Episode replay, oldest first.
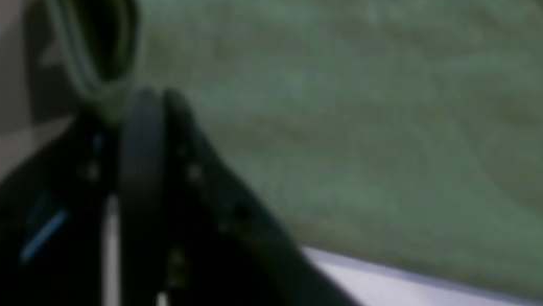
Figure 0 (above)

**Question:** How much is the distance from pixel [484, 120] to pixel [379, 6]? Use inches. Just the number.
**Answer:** 2

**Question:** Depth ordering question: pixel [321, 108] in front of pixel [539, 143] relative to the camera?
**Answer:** Yes

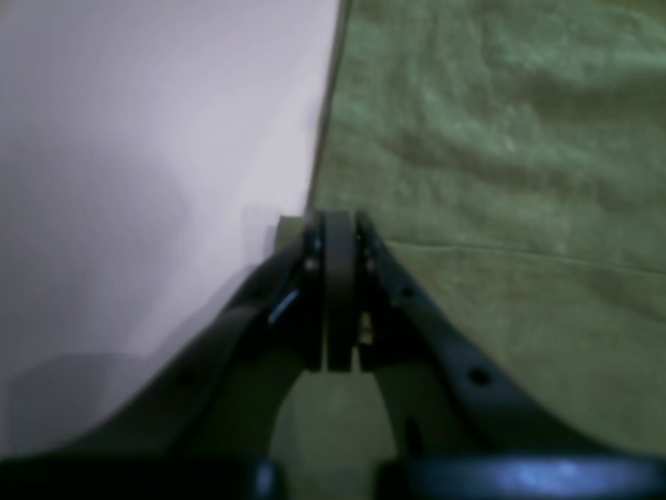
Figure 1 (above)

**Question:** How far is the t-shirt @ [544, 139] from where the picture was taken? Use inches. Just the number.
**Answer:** 7

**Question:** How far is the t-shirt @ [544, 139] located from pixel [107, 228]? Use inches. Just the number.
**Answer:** 8

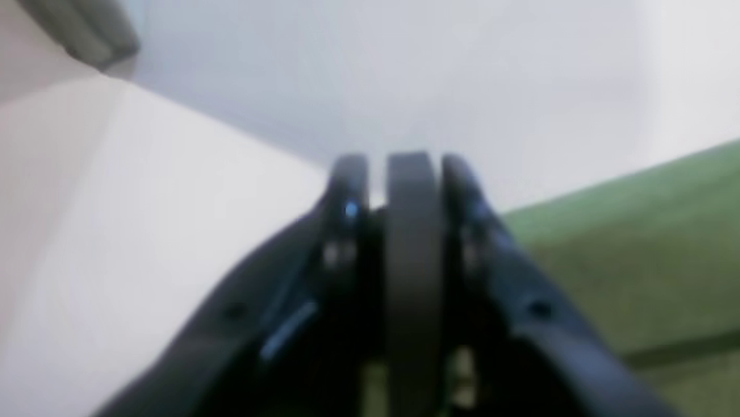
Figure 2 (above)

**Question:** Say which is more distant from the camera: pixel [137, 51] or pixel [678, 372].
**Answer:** pixel [137, 51]

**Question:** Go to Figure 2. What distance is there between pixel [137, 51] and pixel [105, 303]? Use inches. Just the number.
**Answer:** 3

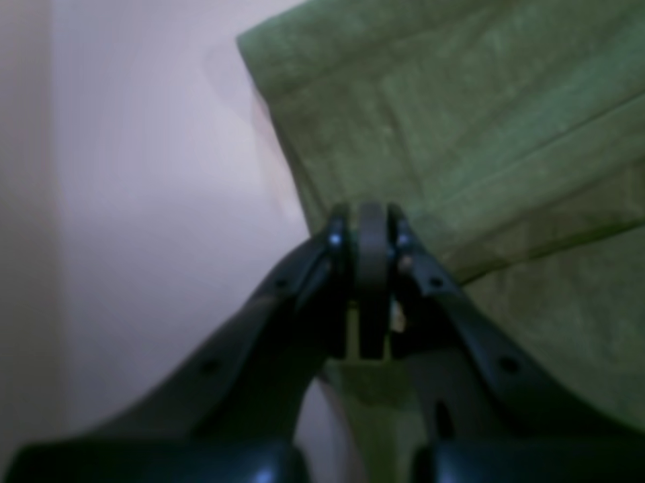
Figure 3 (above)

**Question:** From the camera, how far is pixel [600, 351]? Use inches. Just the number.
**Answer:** 5

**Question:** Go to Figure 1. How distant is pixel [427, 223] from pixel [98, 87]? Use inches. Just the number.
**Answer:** 6

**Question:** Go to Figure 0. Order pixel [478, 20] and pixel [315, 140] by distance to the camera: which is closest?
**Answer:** pixel [315, 140]

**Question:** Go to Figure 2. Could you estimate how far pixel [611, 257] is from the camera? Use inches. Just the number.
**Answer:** 9

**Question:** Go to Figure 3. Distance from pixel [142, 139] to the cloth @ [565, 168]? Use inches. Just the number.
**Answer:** 7

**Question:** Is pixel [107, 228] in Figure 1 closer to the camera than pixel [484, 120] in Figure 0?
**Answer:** Yes

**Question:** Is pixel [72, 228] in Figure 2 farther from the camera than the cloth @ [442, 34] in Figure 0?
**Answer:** Yes

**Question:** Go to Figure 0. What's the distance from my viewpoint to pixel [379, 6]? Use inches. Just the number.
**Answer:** 7

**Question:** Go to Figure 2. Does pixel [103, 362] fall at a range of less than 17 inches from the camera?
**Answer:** Yes

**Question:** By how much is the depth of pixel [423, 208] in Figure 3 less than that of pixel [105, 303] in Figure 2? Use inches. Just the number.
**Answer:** 4

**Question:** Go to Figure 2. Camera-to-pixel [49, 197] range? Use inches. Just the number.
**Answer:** 10

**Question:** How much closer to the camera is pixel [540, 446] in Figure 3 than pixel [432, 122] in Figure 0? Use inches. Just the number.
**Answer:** 6

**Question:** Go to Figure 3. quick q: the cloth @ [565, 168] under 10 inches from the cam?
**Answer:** Yes

